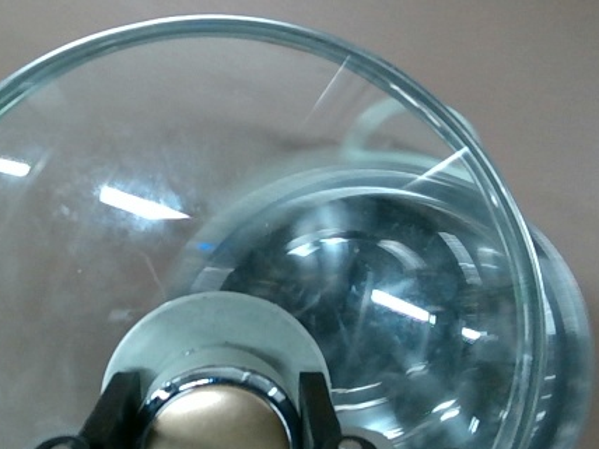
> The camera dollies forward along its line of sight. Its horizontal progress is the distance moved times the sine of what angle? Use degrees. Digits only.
12
